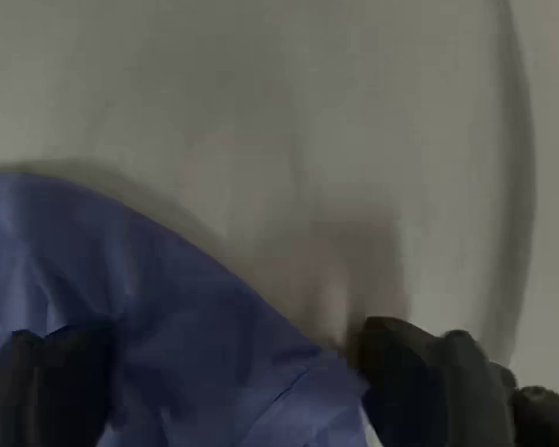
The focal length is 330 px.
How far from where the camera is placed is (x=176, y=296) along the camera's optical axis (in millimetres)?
99

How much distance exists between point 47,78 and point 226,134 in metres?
0.093

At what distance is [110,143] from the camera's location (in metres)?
0.108

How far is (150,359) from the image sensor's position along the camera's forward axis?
0.312 feet

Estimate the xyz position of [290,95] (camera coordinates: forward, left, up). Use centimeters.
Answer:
(11.1, -0.5, 4.5)

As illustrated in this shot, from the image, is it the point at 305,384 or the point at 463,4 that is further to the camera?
the point at 463,4

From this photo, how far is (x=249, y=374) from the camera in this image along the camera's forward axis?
3.71 inches

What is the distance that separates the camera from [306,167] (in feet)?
0.349

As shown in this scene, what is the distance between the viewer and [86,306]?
3.80 inches

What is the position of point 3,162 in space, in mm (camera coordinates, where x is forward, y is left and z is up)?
(107, 119, 23)

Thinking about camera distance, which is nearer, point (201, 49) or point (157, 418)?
point (157, 418)

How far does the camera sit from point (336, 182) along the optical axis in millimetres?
105

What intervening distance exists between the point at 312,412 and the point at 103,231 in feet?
0.290

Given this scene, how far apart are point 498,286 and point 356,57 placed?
0.321ft

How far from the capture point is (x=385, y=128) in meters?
0.108

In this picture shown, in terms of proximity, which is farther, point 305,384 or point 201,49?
point 201,49

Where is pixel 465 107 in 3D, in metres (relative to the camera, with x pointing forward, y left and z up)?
(0.110, -0.073, 0.042)

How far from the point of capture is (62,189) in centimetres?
10.2

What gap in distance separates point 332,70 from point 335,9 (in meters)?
0.033

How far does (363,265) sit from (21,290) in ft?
0.398

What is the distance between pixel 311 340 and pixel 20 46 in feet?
0.633
